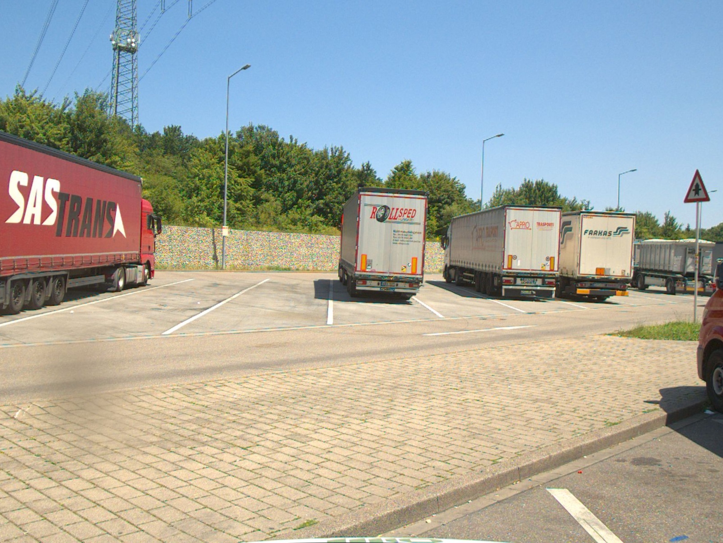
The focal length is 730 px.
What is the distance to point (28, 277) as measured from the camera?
1788 centimetres

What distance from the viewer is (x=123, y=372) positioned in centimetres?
970

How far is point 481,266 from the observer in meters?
36.7

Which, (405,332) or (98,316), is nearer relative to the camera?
(405,332)

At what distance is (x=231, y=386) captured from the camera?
26.4 feet

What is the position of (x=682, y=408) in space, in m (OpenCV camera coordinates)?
(3.40, 1.39, 7.81)

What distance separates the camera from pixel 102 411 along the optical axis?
6.70 m

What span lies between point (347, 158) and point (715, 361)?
181ft

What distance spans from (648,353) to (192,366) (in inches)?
295

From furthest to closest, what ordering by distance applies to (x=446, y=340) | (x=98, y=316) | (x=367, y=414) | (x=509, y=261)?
(x=509, y=261), (x=98, y=316), (x=446, y=340), (x=367, y=414)

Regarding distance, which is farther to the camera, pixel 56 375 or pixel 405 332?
pixel 405 332

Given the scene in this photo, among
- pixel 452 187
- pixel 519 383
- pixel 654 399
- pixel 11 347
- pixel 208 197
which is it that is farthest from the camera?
pixel 452 187

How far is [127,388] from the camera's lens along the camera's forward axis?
27.6ft

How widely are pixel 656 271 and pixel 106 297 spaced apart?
125ft

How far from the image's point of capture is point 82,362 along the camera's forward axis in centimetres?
1063

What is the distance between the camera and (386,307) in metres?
24.8

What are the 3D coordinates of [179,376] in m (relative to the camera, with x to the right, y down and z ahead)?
(-2.35, 1.29, 9.38)

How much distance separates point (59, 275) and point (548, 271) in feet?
67.9

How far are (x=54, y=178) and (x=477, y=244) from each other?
77.1 feet

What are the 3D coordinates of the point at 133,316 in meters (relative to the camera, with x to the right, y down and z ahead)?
(-5.80, 1.09, 18.47)

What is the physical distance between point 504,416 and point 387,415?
113 cm

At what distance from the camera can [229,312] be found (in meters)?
20.8

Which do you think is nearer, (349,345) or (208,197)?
(349,345)
